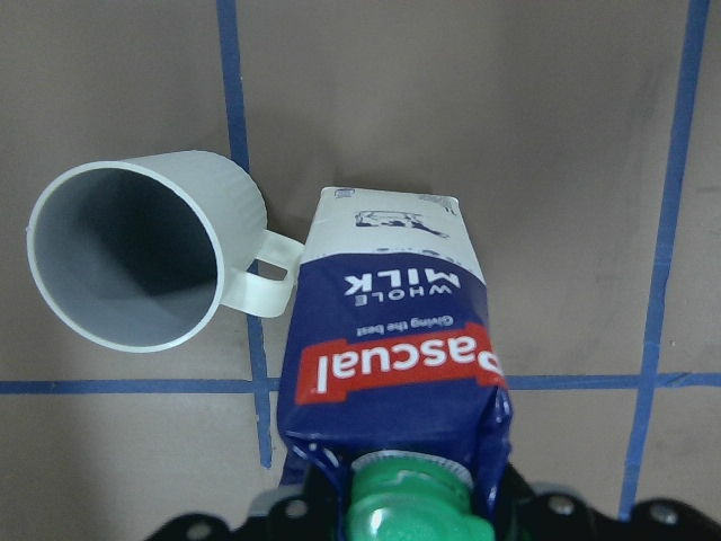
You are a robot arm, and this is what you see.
**Question:** Is the green cap less than 9 cm away from the gripper tips or not? Return a boolean.
**Answer:** True

